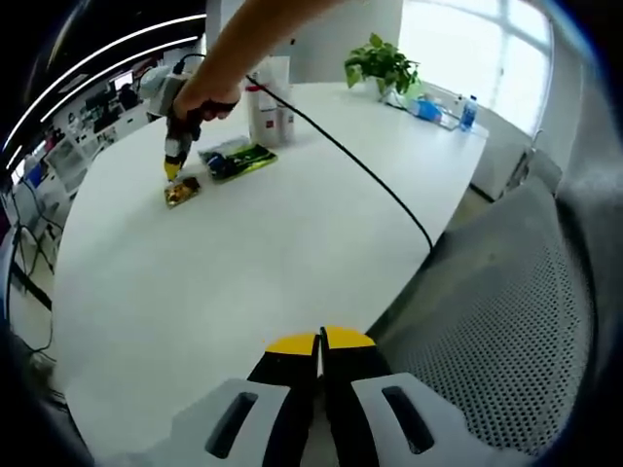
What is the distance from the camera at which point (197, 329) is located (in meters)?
0.15

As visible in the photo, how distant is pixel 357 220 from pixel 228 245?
15.9cm

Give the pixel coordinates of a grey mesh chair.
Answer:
[506, 321]

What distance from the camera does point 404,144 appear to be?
449mm

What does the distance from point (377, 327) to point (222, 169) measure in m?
0.33

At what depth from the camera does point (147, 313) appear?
0.15m

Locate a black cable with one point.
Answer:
[367, 169]

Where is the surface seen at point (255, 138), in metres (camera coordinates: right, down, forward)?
(-0.118, -0.189, 0.368)

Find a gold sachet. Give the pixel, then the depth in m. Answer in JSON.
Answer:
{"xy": [182, 192], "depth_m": 0.275}

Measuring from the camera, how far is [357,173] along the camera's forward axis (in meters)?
0.33

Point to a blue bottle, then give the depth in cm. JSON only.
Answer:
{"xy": [465, 115], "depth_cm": 67.8}

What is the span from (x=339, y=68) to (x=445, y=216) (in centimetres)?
280.9

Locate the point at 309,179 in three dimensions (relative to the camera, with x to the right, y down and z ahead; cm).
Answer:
(-0.9, -8.3, 30.9)

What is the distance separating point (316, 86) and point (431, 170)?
104.7 centimetres

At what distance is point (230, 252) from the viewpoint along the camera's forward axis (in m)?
0.21

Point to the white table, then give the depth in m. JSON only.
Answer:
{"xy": [253, 263], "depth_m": 0.206}

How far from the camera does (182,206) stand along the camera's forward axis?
259 mm

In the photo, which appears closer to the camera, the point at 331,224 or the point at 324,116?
the point at 331,224

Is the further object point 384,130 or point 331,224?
point 384,130

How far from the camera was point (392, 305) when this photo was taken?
185 millimetres

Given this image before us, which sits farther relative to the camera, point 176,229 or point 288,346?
point 176,229

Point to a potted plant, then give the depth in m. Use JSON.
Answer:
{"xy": [382, 68], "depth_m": 0.707}

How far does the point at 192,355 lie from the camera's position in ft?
0.44
